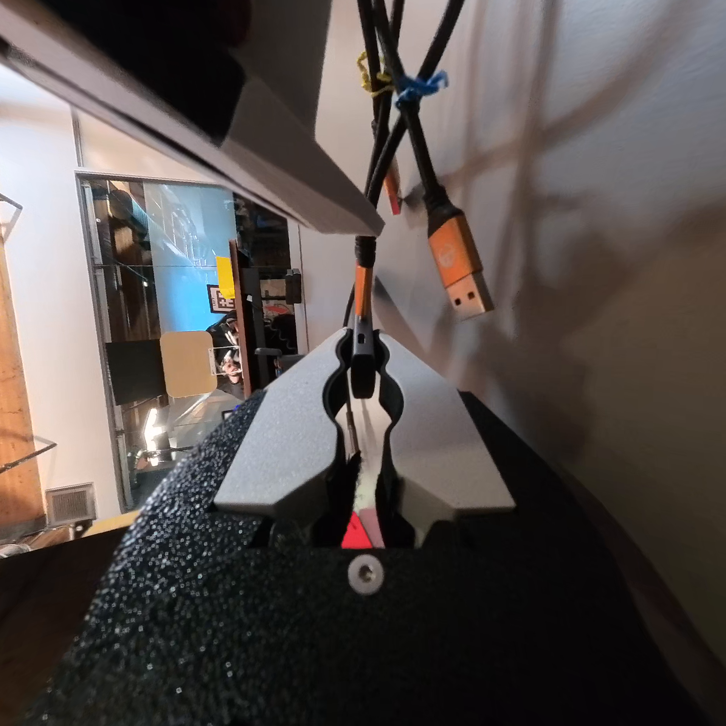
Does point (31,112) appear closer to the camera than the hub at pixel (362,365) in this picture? no
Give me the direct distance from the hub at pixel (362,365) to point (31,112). 502.5 centimetres
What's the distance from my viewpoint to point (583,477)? 8.2 centimetres
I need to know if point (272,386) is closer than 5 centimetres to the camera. no
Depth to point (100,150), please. 322.7 centimetres
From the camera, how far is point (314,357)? 11.1 centimetres
